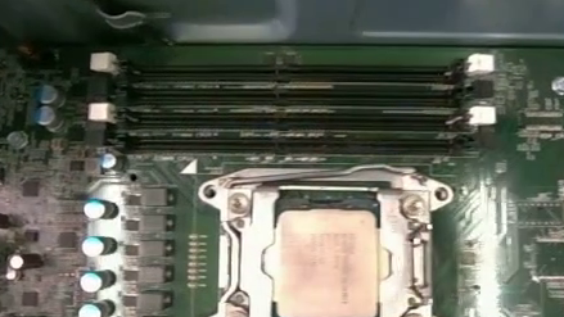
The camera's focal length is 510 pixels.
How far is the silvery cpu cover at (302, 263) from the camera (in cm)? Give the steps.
True size ≈ 8.3 cm
Edges: (220, 265), (430, 261)
Size in pixels = √((430 − 220)² + (265 − 261)²) = 210 px
Depth = focal length × true size ÷ size in pixels = 510 × 8.3 ÷ 210 = 20.2 cm
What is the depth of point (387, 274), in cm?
19.9
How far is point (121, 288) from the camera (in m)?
0.205
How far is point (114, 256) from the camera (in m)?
0.207
